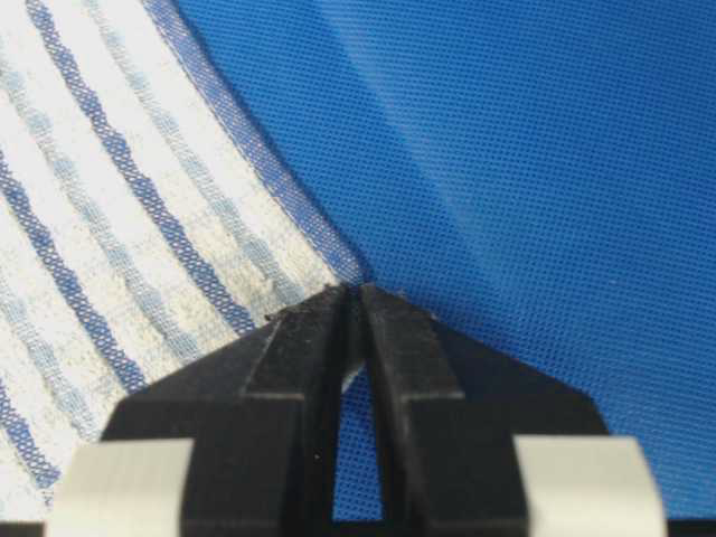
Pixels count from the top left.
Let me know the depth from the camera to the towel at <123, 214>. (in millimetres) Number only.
151
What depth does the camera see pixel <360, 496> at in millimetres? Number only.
166
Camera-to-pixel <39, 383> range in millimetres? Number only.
147
